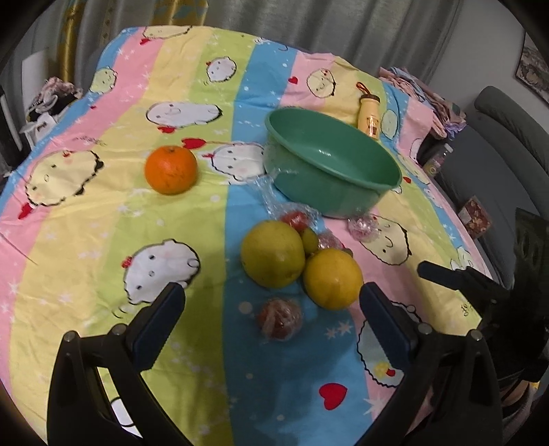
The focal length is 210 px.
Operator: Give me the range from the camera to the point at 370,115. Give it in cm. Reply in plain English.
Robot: Estimated at 50.3 cm.
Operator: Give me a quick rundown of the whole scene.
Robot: A table is covered with a pastel striped cloth printed with white cartoon animals and hearts. Several round fruits and some small plastic-wrapped items sit on it near a green tub. Black gripper fingers reach in from the bottom, and there's a dark sofa on the right.
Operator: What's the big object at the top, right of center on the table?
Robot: It's a green plastic tub or basin.
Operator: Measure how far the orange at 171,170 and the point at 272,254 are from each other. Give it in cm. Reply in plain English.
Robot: Close to 14.2 cm.
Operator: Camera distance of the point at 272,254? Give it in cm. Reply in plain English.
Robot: That's 15.9 cm.
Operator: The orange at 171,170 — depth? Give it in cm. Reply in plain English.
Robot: Around 20.0 cm.
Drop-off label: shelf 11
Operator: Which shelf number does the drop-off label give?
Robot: Shelf 11
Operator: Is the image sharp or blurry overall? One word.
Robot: Sharp
